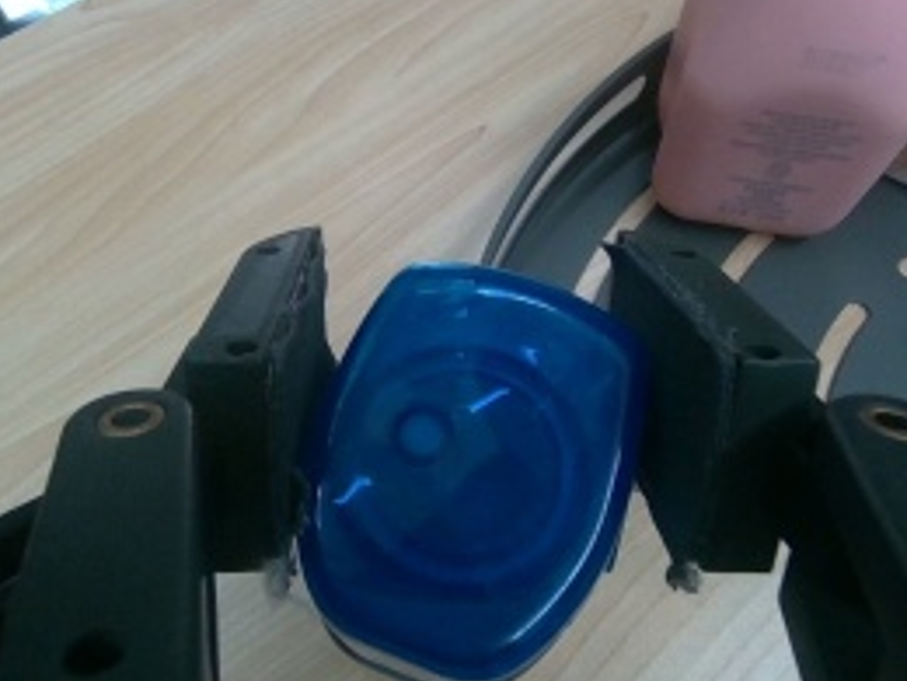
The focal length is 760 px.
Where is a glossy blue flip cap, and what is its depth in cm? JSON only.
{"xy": [472, 441], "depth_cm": 8.9}
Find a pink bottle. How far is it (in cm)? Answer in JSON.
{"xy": [800, 71], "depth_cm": 20.7}
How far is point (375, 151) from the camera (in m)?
0.31
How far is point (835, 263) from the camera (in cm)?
26.9
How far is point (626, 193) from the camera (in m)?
0.29
